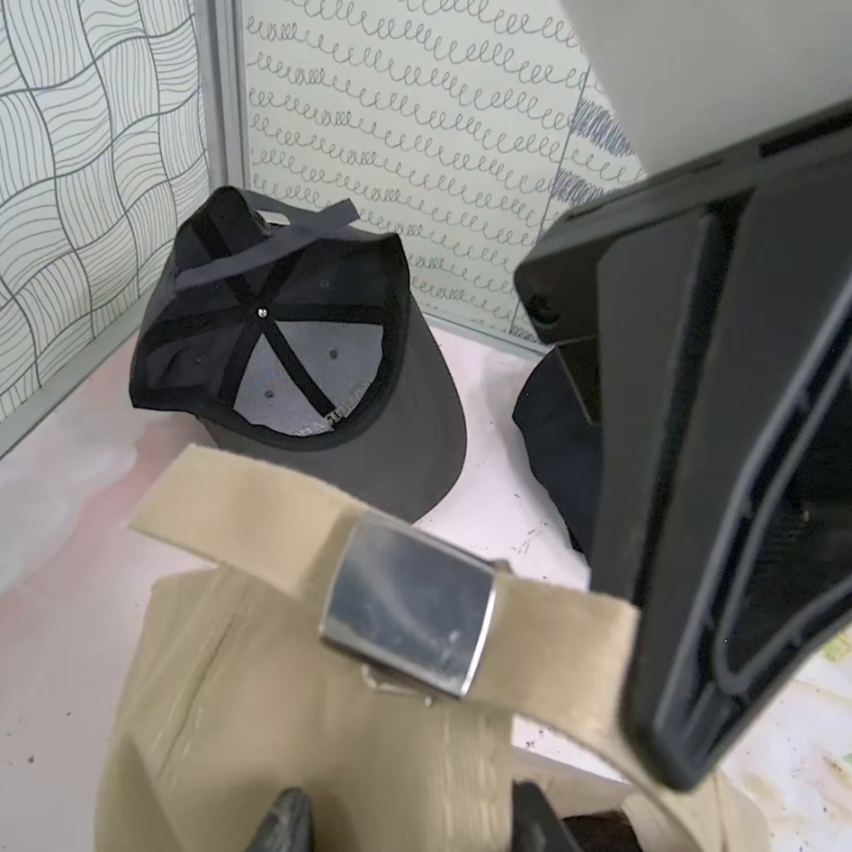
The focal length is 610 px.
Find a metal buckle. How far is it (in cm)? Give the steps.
Pixel: (407, 614)
Opposite edges: (337, 572), (486, 638)
Apparent size = √((486 − 337)² + (638 − 572)²) = 163 px
Actual size ≈ 2.2 cm
Depth = focal length × actual size ÷ apparent size = 610 × 2.2 ÷ 163 = 8.2 cm
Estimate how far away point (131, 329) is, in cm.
56.3
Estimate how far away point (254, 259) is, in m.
0.401
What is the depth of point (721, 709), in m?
0.080
